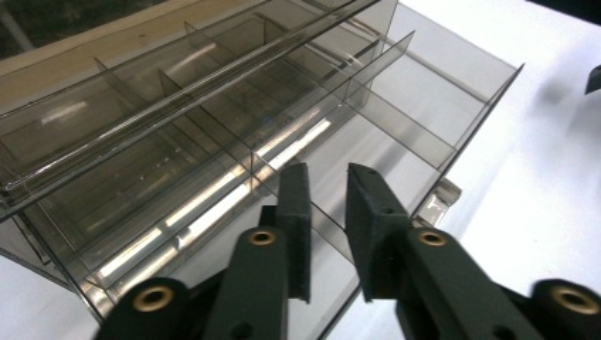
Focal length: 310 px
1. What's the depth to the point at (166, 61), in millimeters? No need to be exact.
Approximately 234 millimetres
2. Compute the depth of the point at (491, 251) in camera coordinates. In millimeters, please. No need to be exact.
Approximately 209 millimetres
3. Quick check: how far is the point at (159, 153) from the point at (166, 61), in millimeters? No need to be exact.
Approximately 71 millimetres
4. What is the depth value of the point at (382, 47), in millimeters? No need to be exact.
Approximately 228 millimetres
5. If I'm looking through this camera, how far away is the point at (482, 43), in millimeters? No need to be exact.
Approximately 366 millimetres
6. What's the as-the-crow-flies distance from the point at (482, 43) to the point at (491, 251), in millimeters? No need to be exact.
Approximately 275 millimetres
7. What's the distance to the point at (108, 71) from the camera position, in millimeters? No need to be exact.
Approximately 216 millimetres
